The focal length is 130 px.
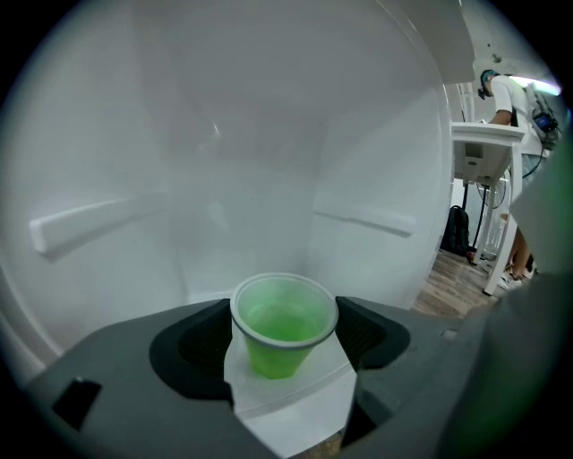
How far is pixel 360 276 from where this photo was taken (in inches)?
5.68

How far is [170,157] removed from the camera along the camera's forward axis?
11.0 centimetres

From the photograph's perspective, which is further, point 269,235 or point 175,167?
point 269,235

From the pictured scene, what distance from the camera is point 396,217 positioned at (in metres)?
0.108

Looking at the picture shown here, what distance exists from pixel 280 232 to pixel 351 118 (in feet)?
0.592

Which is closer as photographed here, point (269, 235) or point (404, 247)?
point (404, 247)

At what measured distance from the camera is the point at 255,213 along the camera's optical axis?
6.80 inches

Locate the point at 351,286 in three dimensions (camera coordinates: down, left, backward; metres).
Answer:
(0.072, -0.083, -0.155)

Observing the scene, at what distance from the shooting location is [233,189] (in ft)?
0.499

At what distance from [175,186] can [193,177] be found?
2.3 cm

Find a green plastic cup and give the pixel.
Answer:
(285,325)

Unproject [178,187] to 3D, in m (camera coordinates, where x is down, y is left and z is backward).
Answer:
(-0.047, 0.120, -0.125)

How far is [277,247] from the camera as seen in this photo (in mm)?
202

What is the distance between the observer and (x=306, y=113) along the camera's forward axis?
5.95 inches

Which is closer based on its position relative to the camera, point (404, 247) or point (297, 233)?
point (404, 247)

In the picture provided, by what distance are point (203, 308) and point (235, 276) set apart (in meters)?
0.120

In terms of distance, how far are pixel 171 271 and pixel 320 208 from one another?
0.226 metres

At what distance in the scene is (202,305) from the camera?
76mm
